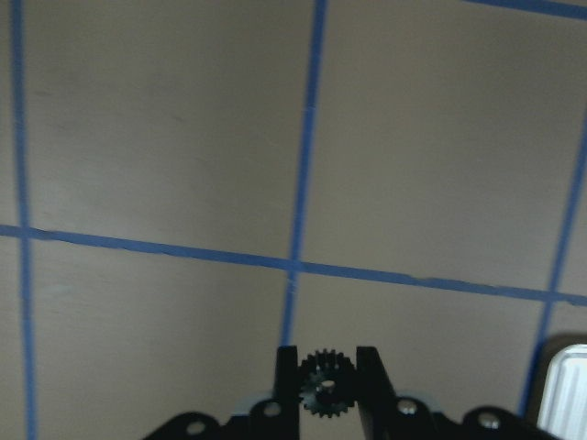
Pixel x=340, y=326 has a depth from the camera of 15.6 inches.
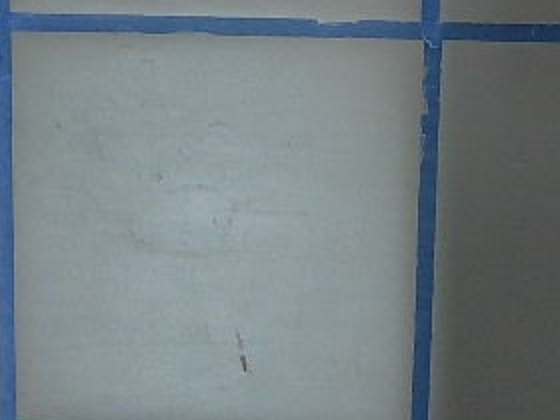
Pixel x=95, y=411 has a depth from the camera of 22.4 inches.
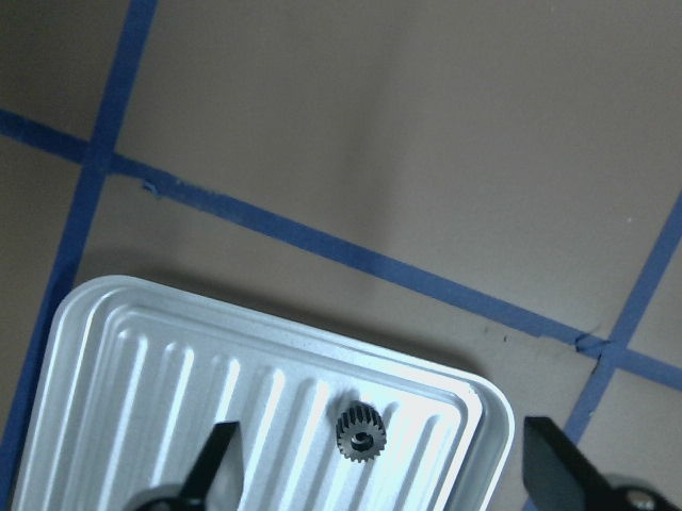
Pixel x=92, y=26 has a depth from the camera of 7.5 inches.
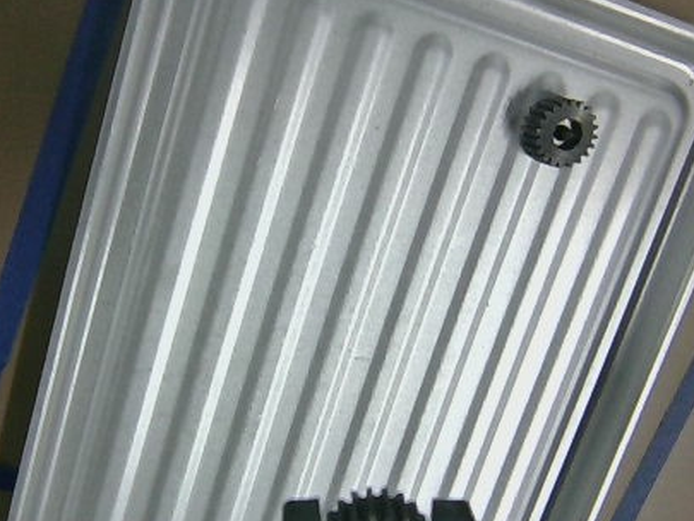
Pixel x=389, y=326 has a depth from the camera of 10.6 inches.
